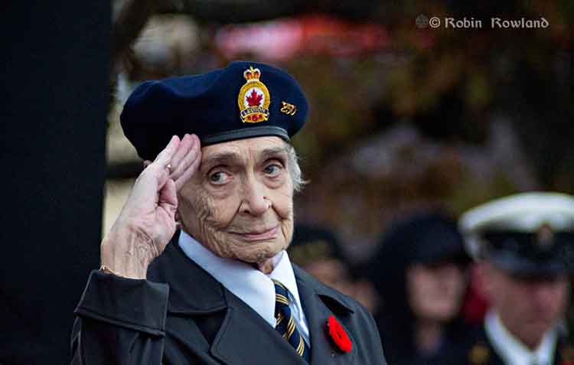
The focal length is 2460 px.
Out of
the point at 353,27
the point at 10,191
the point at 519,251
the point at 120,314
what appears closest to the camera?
the point at 120,314

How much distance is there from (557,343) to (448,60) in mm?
4599

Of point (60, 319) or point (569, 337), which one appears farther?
point (569, 337)

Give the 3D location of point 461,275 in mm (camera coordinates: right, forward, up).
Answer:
(1091, 15383, -585)

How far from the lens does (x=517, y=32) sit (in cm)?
1792

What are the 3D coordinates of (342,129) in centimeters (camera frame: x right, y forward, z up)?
(43, 1883, 40)

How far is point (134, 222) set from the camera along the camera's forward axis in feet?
21.5

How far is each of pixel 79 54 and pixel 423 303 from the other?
26.2ft

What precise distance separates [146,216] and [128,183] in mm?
8846

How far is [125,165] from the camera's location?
14.8 m

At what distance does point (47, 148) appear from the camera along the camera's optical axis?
296 inches

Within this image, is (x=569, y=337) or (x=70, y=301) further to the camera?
(x=569, y=337)

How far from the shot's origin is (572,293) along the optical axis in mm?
16797

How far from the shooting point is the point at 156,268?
7152mm

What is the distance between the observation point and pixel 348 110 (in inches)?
743

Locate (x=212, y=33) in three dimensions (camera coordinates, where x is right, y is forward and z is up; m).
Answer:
(-0.50, 16.61, 1.01)

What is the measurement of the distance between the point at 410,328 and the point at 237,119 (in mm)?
8502

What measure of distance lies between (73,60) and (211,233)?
84 centimetres

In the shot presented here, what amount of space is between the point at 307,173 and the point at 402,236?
3003mm

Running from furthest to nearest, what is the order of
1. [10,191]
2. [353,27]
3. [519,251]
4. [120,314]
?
1. [353,27]
2. [519,251]
3. [10,191]
4. [120,314]

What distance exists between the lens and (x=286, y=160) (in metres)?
7.27

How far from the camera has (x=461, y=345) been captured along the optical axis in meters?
14.0

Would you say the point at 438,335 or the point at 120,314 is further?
the point at 438,335
